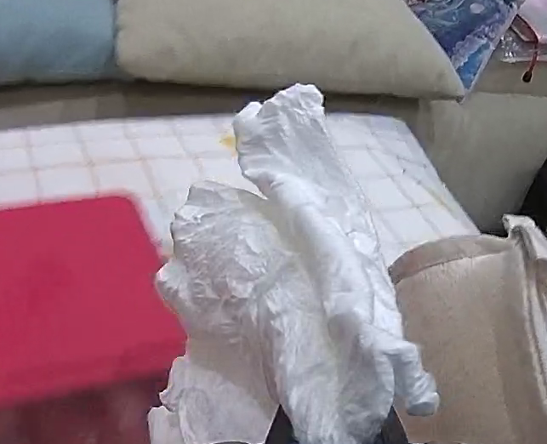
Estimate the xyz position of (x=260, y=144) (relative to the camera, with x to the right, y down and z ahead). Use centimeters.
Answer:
(-0.3, -1.9, 15.4)

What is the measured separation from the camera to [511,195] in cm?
100.9

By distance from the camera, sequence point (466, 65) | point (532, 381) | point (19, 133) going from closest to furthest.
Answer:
point (532, 381)
point (19, 133)
point (466, 65)

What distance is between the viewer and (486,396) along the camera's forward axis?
0.192 m

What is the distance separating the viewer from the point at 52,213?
0.302m

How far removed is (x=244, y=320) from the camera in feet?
0.452

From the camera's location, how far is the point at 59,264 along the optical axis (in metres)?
0.277

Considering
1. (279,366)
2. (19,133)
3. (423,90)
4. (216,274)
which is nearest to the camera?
(279,366)

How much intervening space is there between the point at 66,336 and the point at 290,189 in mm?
146

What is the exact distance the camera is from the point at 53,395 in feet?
0.743

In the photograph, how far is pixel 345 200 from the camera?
0.468 feet

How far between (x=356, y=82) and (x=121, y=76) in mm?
270

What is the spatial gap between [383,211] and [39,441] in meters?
0.409

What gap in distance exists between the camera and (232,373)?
0.466ft

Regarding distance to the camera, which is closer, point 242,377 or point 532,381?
point 242,377

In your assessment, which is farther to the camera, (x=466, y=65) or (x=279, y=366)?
(x=466, y=65)

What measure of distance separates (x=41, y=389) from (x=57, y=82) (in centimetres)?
46.7

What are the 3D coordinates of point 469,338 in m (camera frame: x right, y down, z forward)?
(0.064, 0.038, 0.201)

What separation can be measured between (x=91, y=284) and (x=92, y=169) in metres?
0.277

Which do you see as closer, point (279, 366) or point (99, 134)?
point (279, 366)

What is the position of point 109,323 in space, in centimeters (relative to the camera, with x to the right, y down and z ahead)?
(-6.9, 4.1, 25.8)

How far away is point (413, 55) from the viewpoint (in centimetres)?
75.4

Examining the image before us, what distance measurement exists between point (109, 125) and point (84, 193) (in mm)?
115
